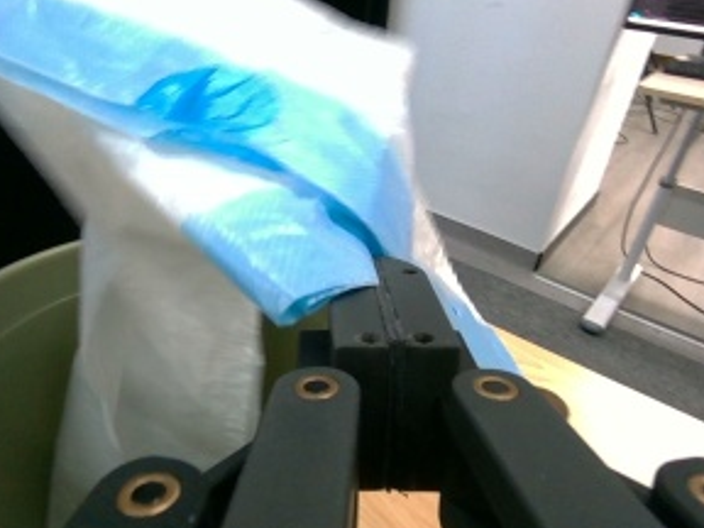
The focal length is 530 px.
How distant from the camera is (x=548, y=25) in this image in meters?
1.61

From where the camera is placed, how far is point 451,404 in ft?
0.23

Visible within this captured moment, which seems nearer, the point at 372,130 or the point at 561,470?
the point at 561,470

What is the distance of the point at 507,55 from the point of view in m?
1.70

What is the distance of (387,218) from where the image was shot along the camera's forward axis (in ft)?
0.42

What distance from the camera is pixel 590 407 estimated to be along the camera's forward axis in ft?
1.70

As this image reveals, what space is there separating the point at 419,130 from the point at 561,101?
488 millimetres

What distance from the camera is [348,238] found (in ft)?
0.39

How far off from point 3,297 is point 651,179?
3112 millimetres

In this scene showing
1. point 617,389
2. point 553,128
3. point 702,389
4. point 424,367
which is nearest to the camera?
point 424,367

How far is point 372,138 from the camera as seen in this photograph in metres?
0.14

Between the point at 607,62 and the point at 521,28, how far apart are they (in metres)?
0.27

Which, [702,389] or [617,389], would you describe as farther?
[702,389]

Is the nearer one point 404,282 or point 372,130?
point 404,282

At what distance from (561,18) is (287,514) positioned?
1.82 meters

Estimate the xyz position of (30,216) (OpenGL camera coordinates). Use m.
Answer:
(-0.788, 0.117, -1.257)

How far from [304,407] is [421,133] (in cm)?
197.4

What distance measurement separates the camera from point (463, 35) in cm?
174.1

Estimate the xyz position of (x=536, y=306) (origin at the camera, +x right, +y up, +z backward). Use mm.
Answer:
(597, -140, -1752)

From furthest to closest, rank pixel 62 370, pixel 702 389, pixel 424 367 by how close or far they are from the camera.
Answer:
pixel 702 389
pixel 62 370
pixel 424 367

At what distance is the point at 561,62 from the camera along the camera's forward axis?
5.379 feet

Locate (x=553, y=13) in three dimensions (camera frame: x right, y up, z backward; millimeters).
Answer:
(590, 736, -1594)

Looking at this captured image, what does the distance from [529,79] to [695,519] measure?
1836 mm
